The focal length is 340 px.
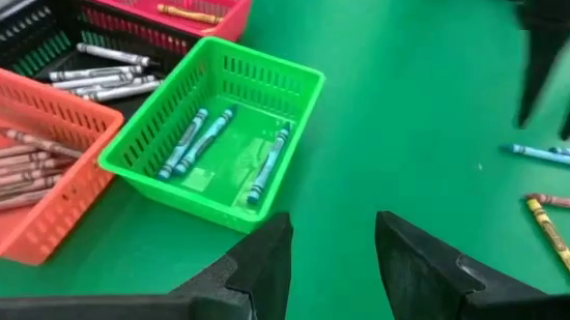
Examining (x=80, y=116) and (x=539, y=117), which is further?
(x=539, y=117)

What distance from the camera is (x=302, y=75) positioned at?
292 millimetres

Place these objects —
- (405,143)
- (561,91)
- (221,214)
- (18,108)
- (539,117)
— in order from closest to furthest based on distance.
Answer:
1. (221,214)
2. (18,108)
3. (405,143)
4. (539,117)
5. (561,91)

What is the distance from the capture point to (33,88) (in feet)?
0.801

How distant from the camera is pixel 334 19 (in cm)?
44.6

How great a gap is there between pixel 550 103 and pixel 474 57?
0.109 meters

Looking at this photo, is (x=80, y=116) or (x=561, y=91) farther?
(x=561, y=91)

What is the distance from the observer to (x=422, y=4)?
500mm

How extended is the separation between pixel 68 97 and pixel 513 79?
483 millimetres

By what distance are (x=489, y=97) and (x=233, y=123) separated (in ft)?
1.000

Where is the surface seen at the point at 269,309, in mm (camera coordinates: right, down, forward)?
(-3, 33, 73)

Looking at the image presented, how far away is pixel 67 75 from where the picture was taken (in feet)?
1.031

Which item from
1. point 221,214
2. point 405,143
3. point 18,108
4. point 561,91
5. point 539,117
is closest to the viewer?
point 221,214

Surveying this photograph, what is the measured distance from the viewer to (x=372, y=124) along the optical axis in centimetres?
34.3

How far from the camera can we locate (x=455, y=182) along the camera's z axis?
31.2cm

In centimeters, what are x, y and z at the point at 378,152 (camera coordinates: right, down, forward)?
(9.2, -0.7, 32.3)

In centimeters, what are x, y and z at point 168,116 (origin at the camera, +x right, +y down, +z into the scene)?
(-9.2, -3.4, 27.1)

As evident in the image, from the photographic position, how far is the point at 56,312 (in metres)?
0.036

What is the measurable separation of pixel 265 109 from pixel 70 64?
19.4cm

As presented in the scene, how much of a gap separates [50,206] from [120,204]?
0.206 ft

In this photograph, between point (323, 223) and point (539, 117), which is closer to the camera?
point (323, 223)

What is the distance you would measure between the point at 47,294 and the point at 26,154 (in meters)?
0.108

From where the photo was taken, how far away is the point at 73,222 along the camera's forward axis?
23.8 centimetres
